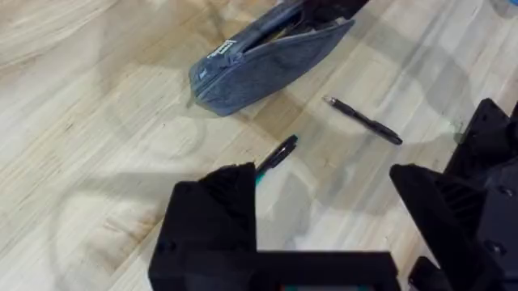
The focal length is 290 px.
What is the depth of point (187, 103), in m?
0.376
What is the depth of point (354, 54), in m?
0.473
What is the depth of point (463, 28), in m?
0.564
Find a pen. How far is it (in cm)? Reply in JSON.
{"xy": [382, 130], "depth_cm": 45.2}
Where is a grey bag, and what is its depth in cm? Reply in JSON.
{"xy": [254, 64], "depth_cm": 32.1}
